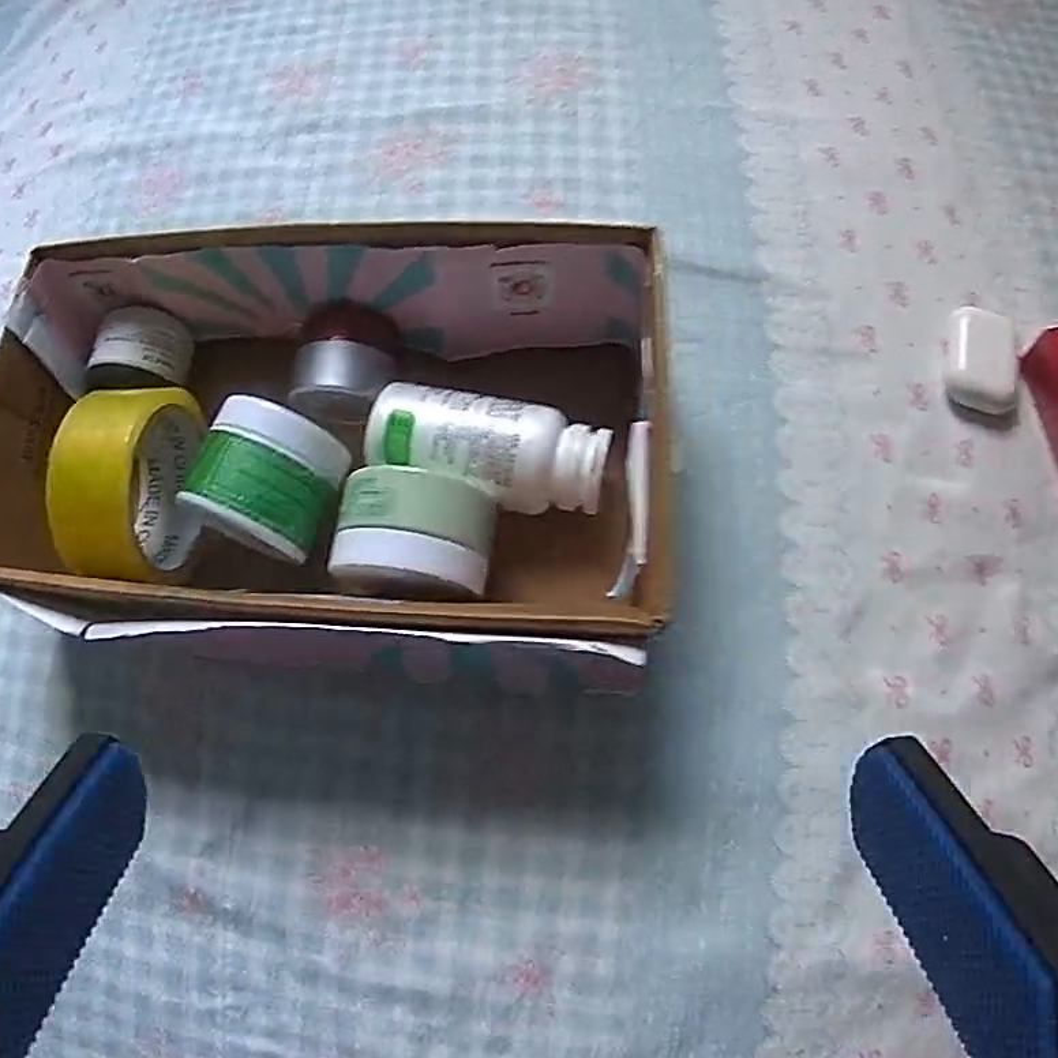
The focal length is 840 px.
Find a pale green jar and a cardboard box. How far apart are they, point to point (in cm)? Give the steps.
Pale green jar: at (413, 533), depth ~ 33.9 cm
Cardboard box: at (651, 424), depth ~ 31.3 cm
Offset in the image plane ~ 10.1 cm
Depth offset = 33.9 - 31.3 = 2.6 cm
Total distance = sqrt(offset in the image plane**2 + depth offset**2) = sqrt(10.1**2 + 2.6**2) = 10.4 cm
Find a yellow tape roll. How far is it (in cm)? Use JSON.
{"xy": [117, 483], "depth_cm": 33.2}
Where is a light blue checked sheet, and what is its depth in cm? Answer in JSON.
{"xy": [356, 26], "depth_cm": 51.5}
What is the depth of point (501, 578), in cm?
38.7
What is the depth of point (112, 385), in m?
0.41
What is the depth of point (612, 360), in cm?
41.2
